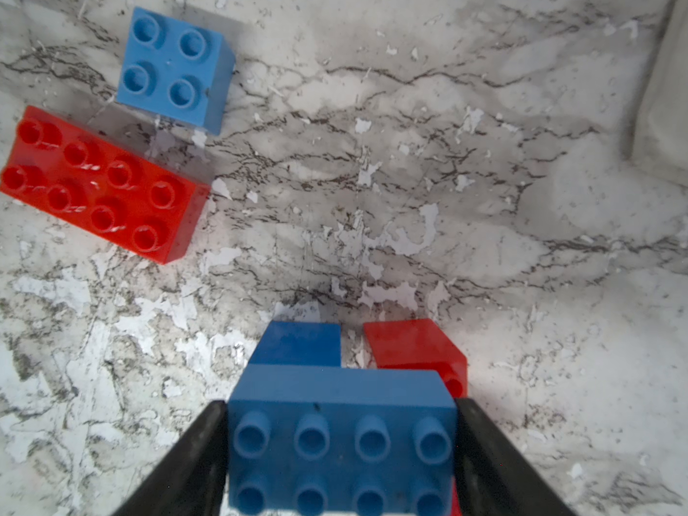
A curtain drawn sideways across the camera's view hides the small blue brick at [179, 61] sooner than the long blue brick at [296, 343]. Was it drawn from the right or left? Format: JSON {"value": "left"}
From the camera's viewpoint, on which side of the small blue brick at [179, 61] is the long blue brick at [296, 343] not located: right or left? Format: JSON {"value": "left"}
Scrolling through this picture from its lower end, which of the long blue brick at [296, 343] or the small blue brick at [179, 61] do you come across first? Format: JSON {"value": "the long blue brick"}
